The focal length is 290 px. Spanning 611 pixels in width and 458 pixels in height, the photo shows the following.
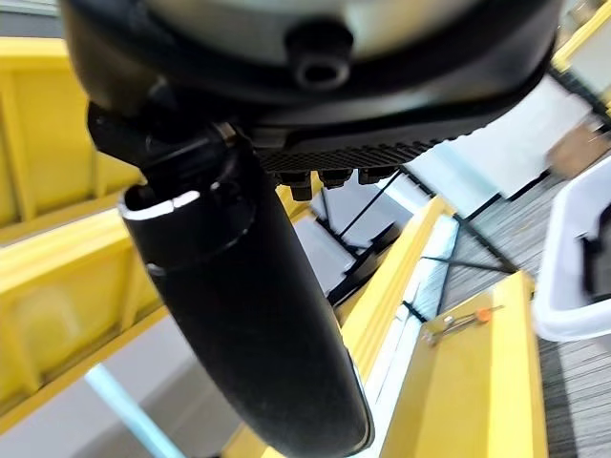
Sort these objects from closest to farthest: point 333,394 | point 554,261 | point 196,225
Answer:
point 196,225 → point 333,394 → point 554,261

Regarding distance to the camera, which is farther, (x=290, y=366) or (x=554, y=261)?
(x=554, y=261)

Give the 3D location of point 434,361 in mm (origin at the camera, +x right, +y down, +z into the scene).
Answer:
(427, 397, 953)

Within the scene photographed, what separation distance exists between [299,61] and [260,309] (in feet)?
0.157

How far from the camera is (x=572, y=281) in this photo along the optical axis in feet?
1.261

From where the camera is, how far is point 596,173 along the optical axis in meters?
0.505

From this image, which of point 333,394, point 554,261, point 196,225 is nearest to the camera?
point 196,225

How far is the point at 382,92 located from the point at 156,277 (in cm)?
5.8

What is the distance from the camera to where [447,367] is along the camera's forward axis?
2.880 feet

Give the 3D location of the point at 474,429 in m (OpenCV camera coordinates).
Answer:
(0.377, 0.420, 0.642)

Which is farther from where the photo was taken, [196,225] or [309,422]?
[309,422]

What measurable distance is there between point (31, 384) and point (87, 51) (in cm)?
49.1

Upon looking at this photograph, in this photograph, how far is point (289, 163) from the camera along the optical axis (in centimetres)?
7.4

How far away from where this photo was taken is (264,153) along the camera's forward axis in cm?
6.7

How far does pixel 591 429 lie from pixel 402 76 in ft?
3.172

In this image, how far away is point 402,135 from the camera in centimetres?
6.4

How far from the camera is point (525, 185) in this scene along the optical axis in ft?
6.303

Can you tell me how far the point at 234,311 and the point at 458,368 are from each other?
960mm

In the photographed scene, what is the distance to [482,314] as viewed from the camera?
36.57 inches

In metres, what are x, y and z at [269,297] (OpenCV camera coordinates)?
(-0.008, 0.013, 0.063)

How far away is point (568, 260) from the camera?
0.413 metres

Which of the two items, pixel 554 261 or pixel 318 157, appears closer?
pixel 318 157
